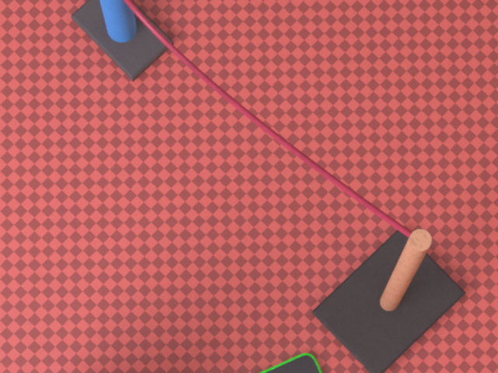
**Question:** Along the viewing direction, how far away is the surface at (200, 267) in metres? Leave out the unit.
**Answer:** 2.04

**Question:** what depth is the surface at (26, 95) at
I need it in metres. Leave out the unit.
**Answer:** 2.07

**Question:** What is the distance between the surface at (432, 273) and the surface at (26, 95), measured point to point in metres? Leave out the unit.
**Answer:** 0.42

